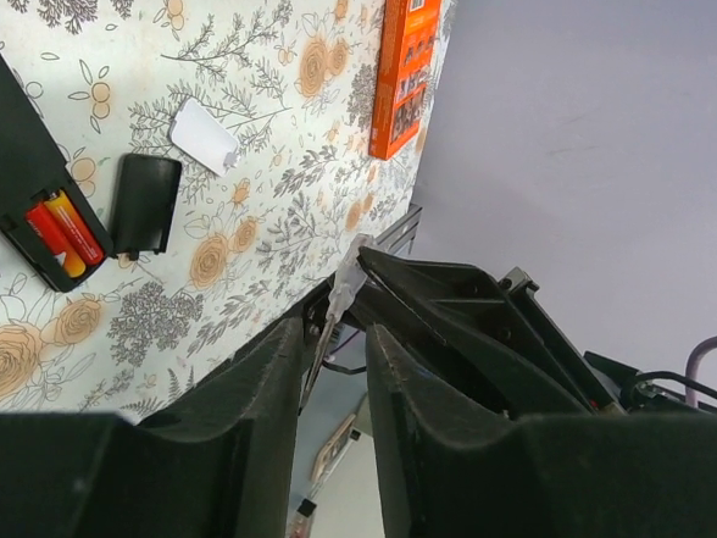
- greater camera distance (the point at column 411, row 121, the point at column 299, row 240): the point at column 411, row 121
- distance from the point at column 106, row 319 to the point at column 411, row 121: 41.6 centimeters
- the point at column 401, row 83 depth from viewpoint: 49.4 centimeters
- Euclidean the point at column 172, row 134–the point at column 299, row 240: 21.2 centimeters
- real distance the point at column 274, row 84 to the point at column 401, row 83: 19.8 centimeters
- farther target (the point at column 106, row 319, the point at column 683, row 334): the point at column 683, row 334
